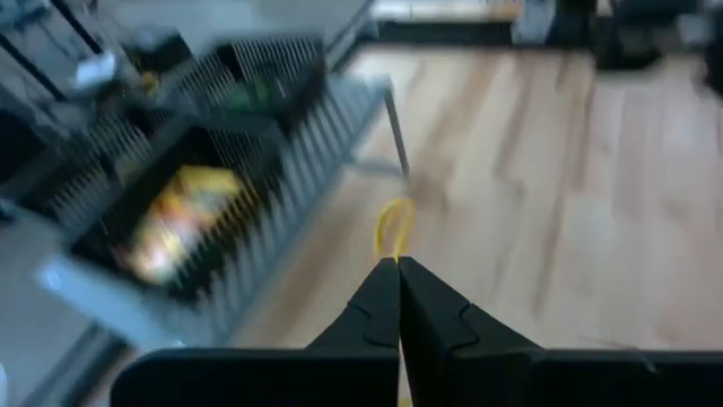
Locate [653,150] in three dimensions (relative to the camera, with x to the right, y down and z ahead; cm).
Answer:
(33.2, -6.5, 41.6)

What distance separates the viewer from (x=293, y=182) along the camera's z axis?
0.325 metres

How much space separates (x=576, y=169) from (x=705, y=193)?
11.9 cm

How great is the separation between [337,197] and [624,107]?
0.388m

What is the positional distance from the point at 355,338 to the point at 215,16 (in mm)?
3895

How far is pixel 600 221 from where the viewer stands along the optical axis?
37.8 centimetres

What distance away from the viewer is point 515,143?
471 millimetres

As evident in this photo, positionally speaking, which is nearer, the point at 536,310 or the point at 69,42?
the point at 536,310

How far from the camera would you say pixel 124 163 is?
38.7cm

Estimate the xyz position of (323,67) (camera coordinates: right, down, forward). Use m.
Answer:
(-0.042, -0.144, 0.375)

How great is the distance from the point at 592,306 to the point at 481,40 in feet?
1.533

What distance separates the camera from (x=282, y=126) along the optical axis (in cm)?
34.1

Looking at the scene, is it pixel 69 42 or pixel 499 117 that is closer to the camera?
pixel 499 117

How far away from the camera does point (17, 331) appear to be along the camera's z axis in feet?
5.060

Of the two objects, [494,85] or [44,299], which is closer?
[494,85]

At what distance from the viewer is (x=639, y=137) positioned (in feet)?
1.414

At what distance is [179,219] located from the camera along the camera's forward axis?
284mm

